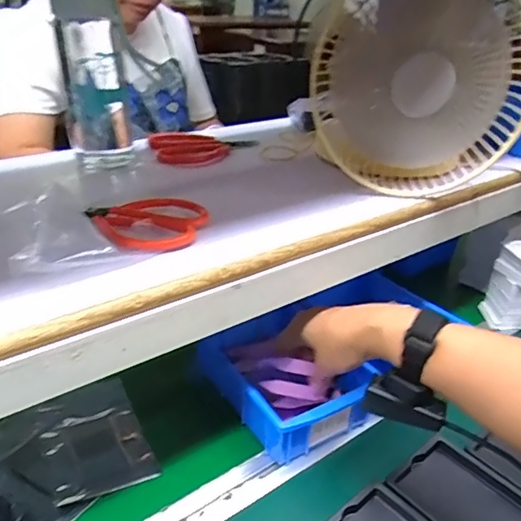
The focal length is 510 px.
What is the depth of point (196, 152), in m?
0.568
